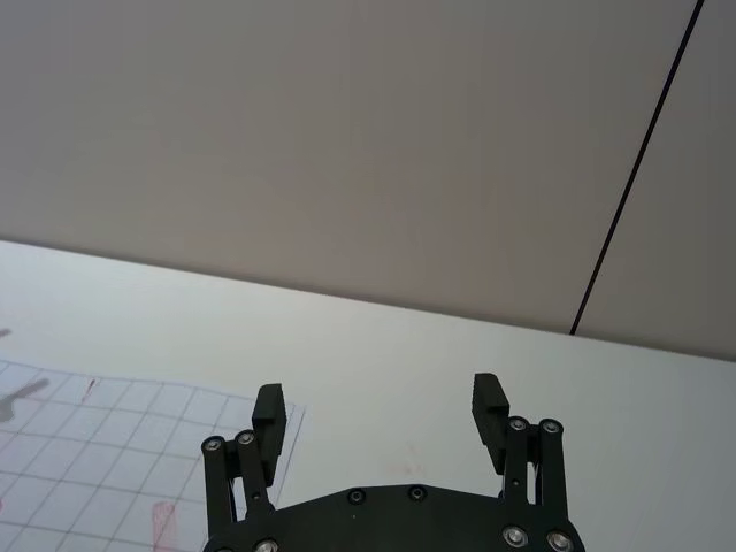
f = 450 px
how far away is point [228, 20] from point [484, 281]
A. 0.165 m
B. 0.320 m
B.
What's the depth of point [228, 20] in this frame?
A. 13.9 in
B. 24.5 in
A.
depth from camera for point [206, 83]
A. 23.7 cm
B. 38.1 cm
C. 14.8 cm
B.
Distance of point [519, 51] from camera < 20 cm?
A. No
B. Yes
A.
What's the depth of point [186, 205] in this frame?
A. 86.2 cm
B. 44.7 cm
B.
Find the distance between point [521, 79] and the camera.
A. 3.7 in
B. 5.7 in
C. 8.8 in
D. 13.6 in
D.
